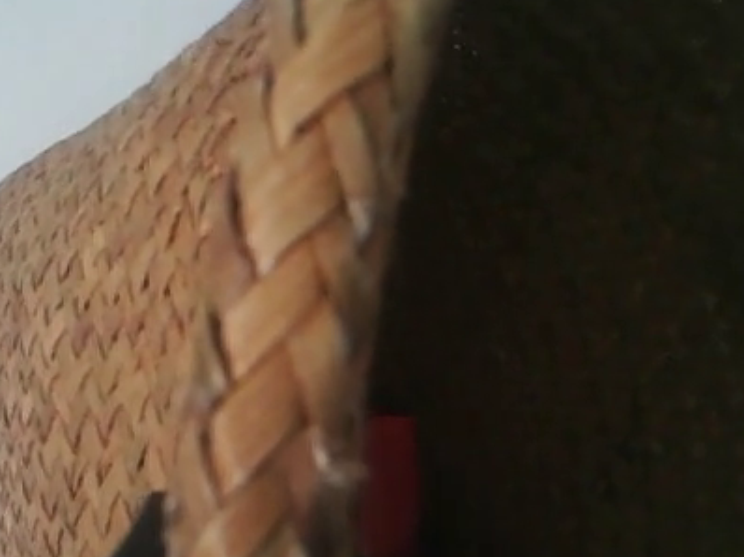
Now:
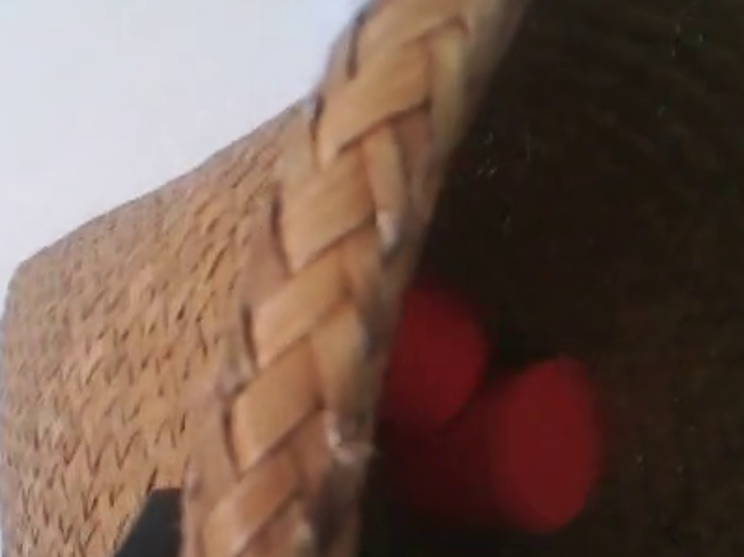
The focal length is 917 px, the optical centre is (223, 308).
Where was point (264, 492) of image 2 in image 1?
moved
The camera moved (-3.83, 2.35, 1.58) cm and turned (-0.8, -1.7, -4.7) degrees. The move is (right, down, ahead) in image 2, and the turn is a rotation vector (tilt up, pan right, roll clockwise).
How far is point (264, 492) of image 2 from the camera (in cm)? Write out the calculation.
Match in image 1: it moved, so can't triangulate
Depth by eye ≈ 6.8 cm
